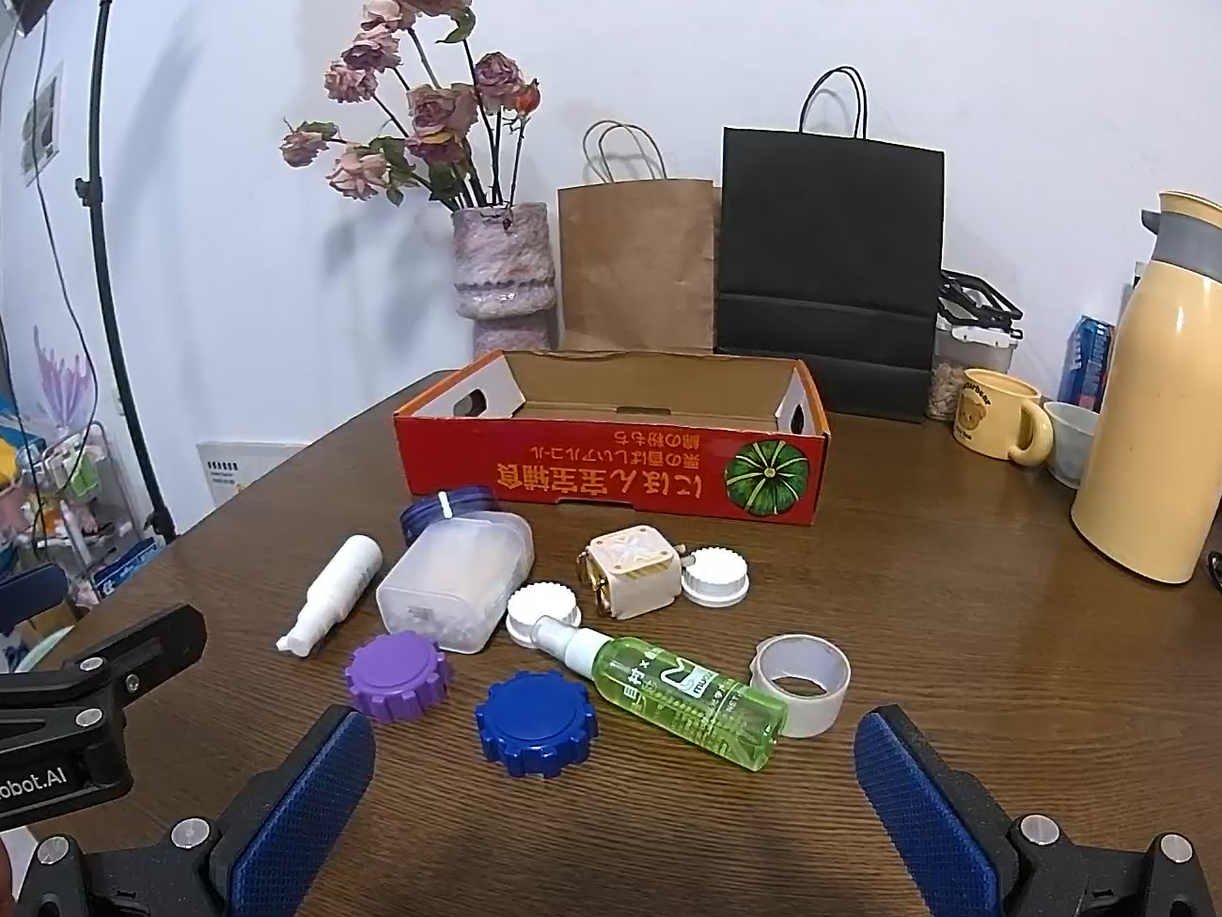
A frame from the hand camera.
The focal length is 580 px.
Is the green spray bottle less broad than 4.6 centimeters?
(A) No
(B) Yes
(B)
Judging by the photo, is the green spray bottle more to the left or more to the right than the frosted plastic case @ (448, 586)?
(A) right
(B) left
(A)
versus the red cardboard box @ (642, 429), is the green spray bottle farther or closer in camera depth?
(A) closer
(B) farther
(A)
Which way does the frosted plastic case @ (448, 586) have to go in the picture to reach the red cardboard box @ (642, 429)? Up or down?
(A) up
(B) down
(A)
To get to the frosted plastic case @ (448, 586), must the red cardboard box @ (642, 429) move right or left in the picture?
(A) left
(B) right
(A)
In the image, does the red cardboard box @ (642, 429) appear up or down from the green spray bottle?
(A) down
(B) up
(B)
